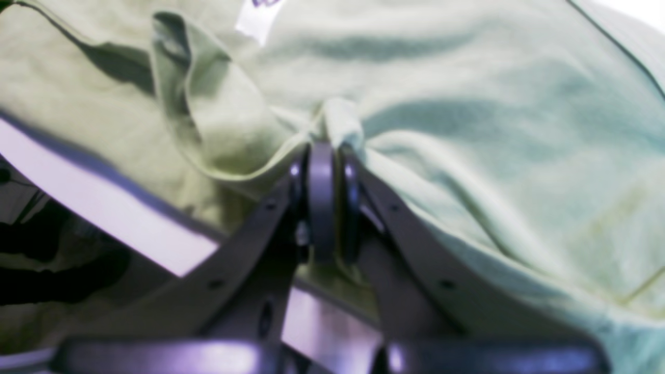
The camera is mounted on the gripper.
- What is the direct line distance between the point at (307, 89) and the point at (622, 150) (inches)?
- It comes to 6.9 in.
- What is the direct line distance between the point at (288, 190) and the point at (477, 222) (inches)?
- It comes to 3.9 in.
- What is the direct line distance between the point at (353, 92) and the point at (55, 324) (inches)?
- It comes to 48.2 in.
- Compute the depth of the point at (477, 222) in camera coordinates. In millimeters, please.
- About 147 mm from the camera.
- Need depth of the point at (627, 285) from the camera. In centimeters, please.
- Its depth is about 13.5 cm.
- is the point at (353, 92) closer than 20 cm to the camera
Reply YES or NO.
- YES
